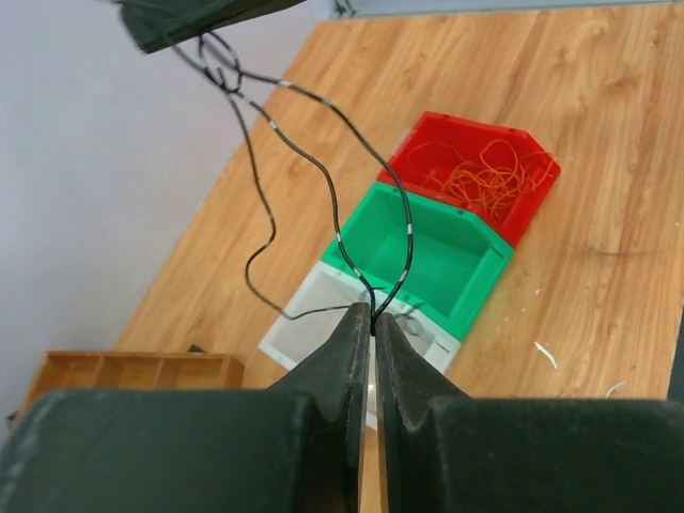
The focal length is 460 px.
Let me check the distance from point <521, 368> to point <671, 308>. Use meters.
0.160 metres

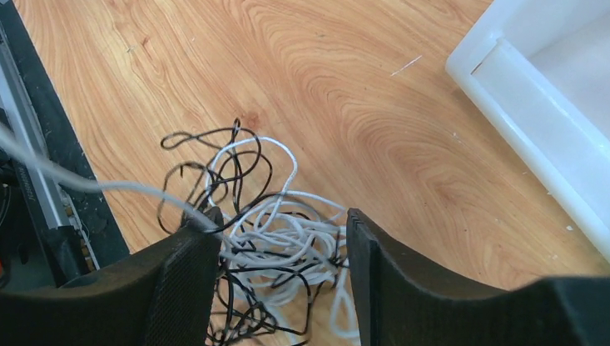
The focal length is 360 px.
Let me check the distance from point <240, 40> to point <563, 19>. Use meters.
0.197 metres

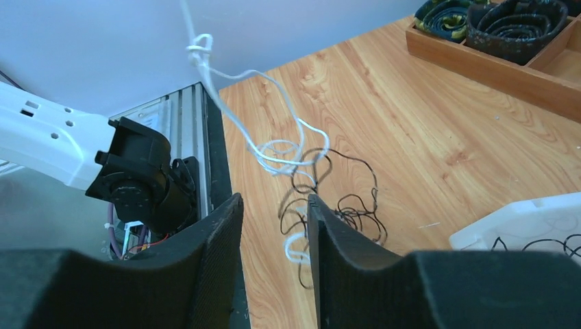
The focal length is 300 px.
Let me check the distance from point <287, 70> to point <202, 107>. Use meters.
0.177 metres

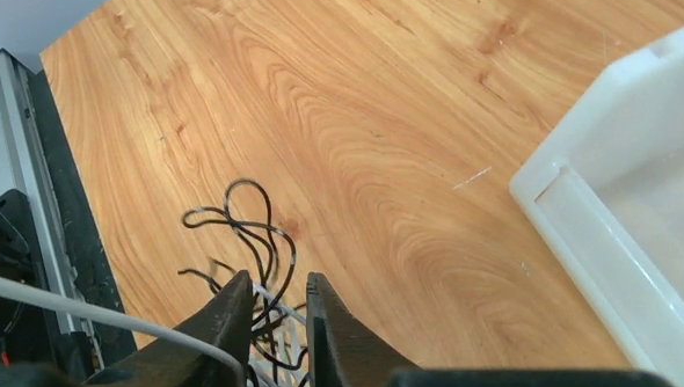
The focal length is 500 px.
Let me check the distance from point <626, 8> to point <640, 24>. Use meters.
0.014 metres

